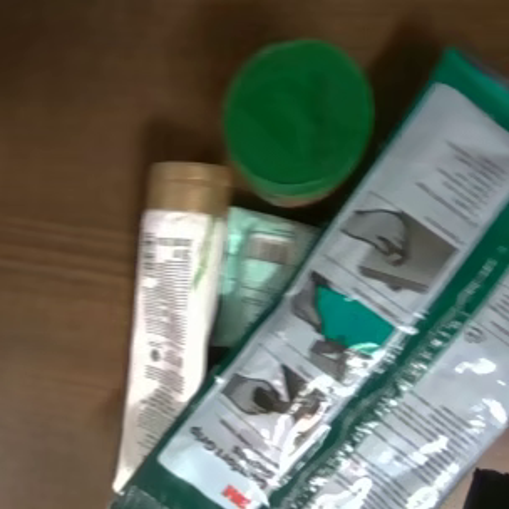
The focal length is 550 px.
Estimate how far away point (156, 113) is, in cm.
34.3
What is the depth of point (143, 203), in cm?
34.7
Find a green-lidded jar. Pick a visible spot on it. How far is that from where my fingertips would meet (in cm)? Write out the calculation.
Where the fingertips would meet: pixel (181, 499), depth ≈ 9.5 cm
Green-lidded jar: pixel (300, 97), depth ≈ 24.2 cm
Forward = object depth - fingertip depth = 24.2 - 9.5 = 14.7 cm
Right of the fingertips ≈ 5.3 cm
Down from the fingertips ≈ -12.5 cm
Straight-line distance = √(forward² + right² + down²) = √(14.7² + 5.3² + (-12.5)²) = 20.0 cm
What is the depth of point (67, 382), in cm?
36.4
